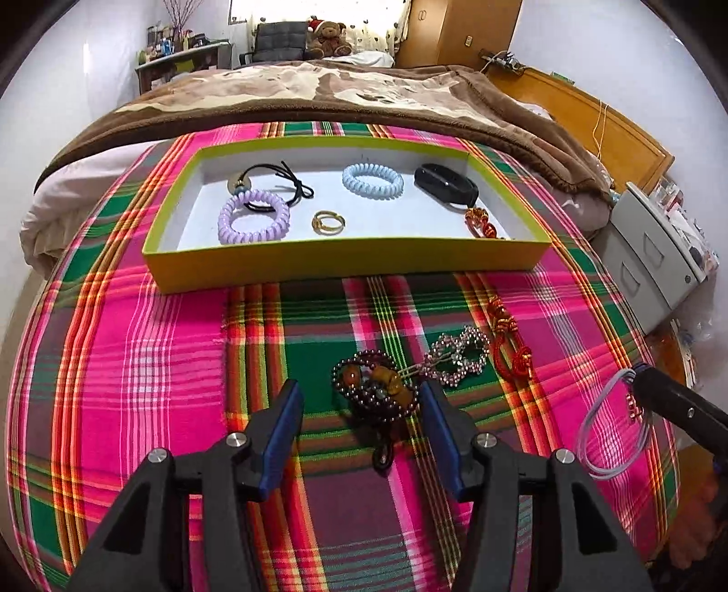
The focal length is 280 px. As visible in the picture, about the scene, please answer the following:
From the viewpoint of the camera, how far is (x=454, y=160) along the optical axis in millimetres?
257

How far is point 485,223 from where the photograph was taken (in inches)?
8.24

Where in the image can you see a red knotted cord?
[508, 339]

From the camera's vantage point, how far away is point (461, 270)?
182 mm

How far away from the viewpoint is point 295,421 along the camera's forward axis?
10.3 cm

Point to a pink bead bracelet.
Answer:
[457,355]

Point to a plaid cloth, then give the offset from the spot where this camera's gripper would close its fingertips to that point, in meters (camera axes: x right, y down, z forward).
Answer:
(137, 346), offset (-0.122, -0.016, -0.013)

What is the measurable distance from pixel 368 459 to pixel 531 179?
42.4 cm

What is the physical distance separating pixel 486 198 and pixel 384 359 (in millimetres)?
210

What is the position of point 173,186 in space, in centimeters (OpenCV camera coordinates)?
(-13.3, -9.1, 15.2)

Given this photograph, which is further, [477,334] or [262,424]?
[477,334]

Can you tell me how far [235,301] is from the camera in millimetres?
146

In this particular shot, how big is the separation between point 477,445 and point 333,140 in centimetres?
25.9

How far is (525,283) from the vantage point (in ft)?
0.627

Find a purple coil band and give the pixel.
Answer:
[254, 217]

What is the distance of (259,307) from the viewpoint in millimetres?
146

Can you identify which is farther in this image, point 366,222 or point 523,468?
point 366,222

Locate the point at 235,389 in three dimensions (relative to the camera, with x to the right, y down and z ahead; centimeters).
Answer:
(-5.9, 3.6, 11.9)

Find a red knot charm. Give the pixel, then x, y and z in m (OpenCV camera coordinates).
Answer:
[483,224], at (0.104, -0.074, 0.210)

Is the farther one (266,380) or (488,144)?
(488,144)

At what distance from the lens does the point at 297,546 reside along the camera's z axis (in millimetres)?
84

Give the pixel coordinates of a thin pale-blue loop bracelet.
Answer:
(610,437)

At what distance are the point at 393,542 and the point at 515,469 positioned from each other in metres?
0.067
